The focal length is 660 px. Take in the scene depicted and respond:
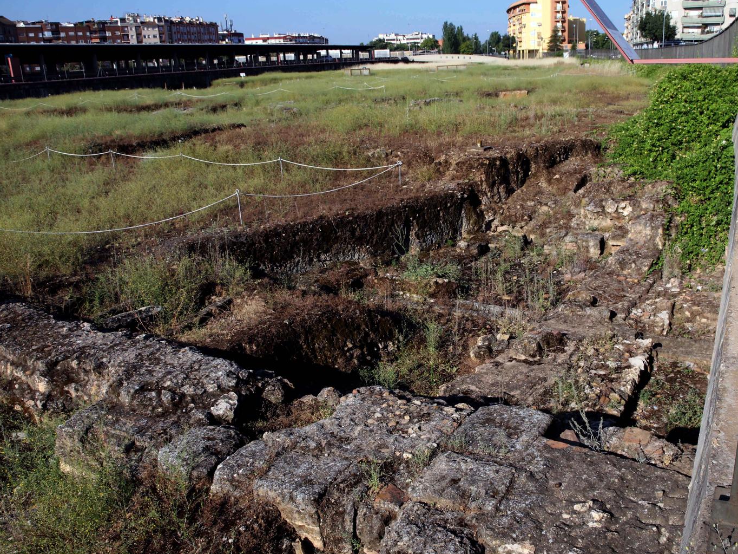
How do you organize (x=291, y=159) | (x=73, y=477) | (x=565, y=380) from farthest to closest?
(x=291, y=159), (x=565, y=380), (x=73, y=477)

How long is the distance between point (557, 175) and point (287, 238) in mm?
5215

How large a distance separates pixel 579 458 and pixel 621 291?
485 centimetres

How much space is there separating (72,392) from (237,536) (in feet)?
8.82

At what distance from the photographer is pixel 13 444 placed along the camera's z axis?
542 centimetres

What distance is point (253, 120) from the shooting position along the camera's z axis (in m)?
19.4

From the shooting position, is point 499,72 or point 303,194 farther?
point 499,72

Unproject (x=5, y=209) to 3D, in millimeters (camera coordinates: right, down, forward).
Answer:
(-5878, -1074, 11420)

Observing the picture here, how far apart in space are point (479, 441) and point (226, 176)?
9.76m

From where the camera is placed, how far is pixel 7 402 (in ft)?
20.3

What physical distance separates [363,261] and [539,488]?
6938mm

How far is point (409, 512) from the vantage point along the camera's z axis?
11.1ft

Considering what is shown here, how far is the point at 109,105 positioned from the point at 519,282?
21968 millimetres

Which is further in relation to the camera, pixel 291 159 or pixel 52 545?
pixel 291 159

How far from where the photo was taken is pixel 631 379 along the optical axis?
545 cm

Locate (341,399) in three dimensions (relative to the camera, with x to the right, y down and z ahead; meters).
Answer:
(-0.19, 0.90, 4.82)

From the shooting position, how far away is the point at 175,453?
4.37m

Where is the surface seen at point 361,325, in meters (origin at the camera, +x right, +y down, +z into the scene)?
(-0.07, 0.51, 6.98)

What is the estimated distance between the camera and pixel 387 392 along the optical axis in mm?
4682

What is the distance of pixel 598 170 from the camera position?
1151cm

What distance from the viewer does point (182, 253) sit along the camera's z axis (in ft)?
28.7

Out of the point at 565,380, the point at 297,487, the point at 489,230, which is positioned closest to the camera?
the point at 297,487

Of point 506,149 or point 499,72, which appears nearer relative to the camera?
point 506,149
